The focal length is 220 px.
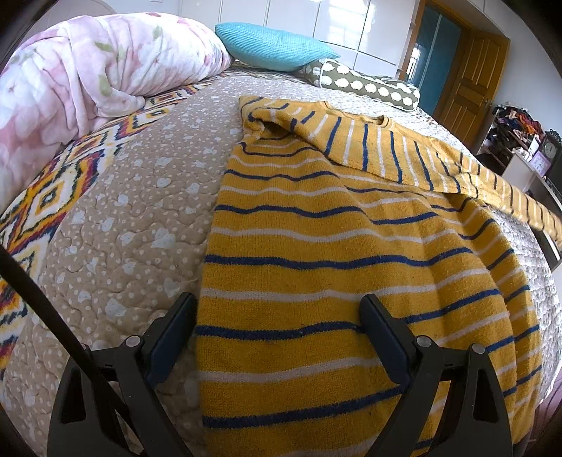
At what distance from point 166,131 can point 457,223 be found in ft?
1.160

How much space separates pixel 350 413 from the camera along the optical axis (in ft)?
0.217

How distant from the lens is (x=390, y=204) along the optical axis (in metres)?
0.163

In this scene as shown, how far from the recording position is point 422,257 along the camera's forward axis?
132mm

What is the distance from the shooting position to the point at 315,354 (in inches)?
3.34

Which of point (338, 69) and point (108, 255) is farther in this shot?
point (338, 69)

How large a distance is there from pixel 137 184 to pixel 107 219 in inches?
1.72

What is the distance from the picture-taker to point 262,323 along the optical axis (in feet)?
0.309

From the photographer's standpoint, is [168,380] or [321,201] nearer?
[168,380]

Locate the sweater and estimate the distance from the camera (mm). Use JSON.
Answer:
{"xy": [334, 281], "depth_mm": 111}

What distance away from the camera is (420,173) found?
206mm

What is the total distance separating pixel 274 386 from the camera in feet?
0.249

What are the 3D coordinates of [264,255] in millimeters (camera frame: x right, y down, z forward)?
(-8, 11, 118)

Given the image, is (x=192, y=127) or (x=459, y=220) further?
(x=192, y=127)

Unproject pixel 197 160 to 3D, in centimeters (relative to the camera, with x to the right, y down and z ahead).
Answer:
(-7.8, -7.0, 18.5)

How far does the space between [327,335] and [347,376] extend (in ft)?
0.072

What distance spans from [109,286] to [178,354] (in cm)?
6.3

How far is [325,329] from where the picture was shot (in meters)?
0.092
